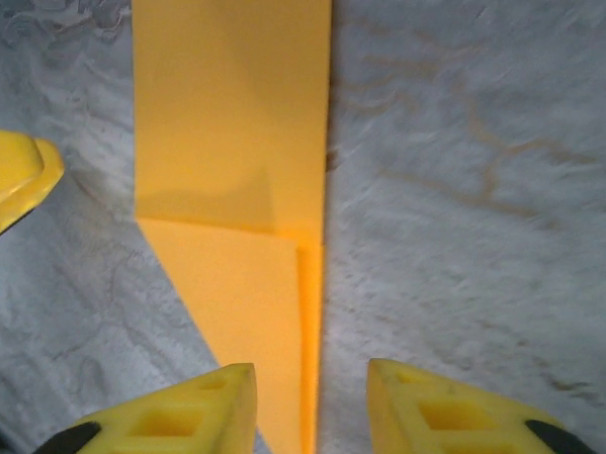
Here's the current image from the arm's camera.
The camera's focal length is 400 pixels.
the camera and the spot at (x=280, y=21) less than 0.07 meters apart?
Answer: No
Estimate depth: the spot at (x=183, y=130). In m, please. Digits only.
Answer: 0.158
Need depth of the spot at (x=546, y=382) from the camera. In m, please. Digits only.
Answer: 0.097
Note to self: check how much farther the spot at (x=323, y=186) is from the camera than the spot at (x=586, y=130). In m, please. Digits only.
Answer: 0.038
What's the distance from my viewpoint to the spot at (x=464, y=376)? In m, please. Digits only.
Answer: 0.107
